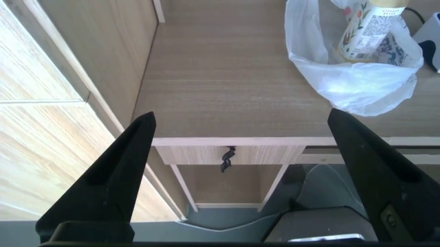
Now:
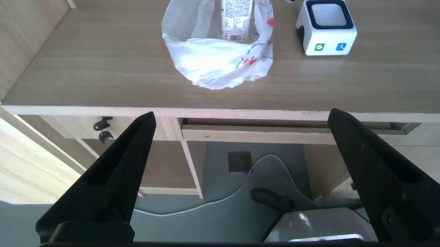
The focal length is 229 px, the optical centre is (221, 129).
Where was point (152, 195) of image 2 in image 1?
[208, 209]
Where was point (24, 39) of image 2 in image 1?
[137, 61]
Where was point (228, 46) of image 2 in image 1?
[394, 71]
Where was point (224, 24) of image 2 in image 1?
[356, 42]
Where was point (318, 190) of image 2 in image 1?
hidden
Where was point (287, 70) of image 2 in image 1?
[423, 90]
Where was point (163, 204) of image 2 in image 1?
[220, 219]
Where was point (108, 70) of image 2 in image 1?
[231, 93]
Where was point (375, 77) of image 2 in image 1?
out of view
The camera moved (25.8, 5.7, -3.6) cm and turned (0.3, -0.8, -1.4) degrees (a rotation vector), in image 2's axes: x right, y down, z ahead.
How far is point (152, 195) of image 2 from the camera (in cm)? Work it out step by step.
Same point in image 1: (208, 209)
Lens distortion: small
Without the rotation = (208, 209) rotated by (-0.3, 0.8, 1.4) degrees = (209, 210)
Shift in x = 209 - 152 = 57 px
Pixels from centre = 209 - 221 = -12 px
Depth = (focal length * move right - pixels from centre * move ahead) / shift = (229 * 25.8 - (-12) * (-3.6)) / 57 = (5908.2 - 43.2) / 57 = 5865 / 57 = 102.9 cm
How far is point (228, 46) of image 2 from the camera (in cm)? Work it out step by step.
Same point in image 1: (394, 71)
Lens distortion: small
Without the rotation = (394, 71) rotated by (-0.3, 0.8, 1.4) degrees = (400, 76)
Shift in x = 400 - 228 = 172 px
Pixels from centre = 400 - 221 = 179 px
Depth = (focal length * move right - pixels from centre * move ahead) / shift = (229 * 25.8 - 179 * (-3.6)) / 172 = (5908.2 - (-644.4)) / 172 = 6552.6 / 172 = 38.1 cm
